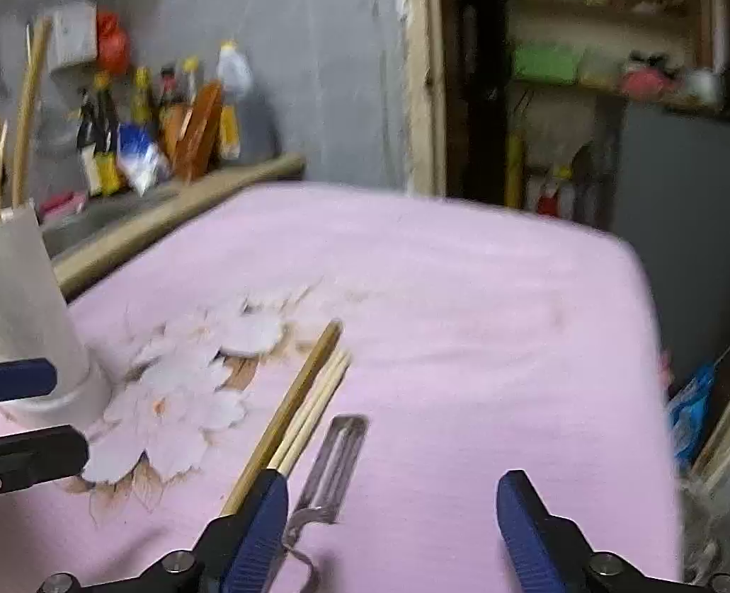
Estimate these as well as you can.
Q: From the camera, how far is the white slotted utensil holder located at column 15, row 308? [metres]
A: 0.176
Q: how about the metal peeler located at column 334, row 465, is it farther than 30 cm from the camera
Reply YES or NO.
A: NO.
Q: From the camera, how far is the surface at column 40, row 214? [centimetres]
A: 76.3
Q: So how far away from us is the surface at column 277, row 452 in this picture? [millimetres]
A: 186
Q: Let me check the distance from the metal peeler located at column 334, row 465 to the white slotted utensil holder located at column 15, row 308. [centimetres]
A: 18.7
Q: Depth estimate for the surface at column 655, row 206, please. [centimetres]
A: 85.5
